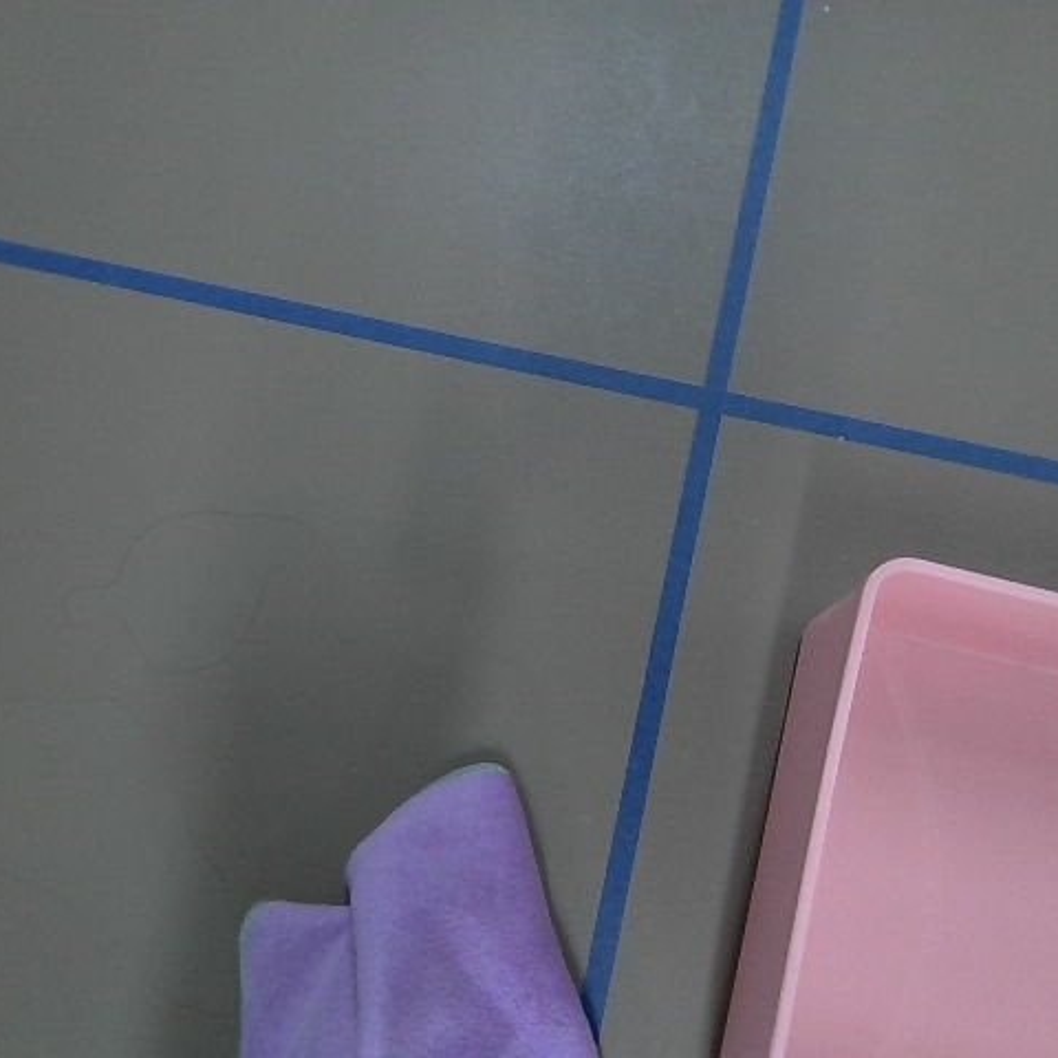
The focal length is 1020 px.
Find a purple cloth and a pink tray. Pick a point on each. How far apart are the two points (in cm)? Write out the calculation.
Purple cloth: pixel (439, 964), depth ≈ 34.4 cm
Pink tray: pixel (988, 876), depth ≈ 40.1 cm
Difference across the image ≈ 21.2 cm
Depth difference = 40.1 - 34.4 = 5.7 cm
Total distance = √(difference across the image² + depth difference²) = √(21.2² + 5.7²) = 22.0 cm
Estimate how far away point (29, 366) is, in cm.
44.2
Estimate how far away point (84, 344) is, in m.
0.444
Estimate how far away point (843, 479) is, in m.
0.431
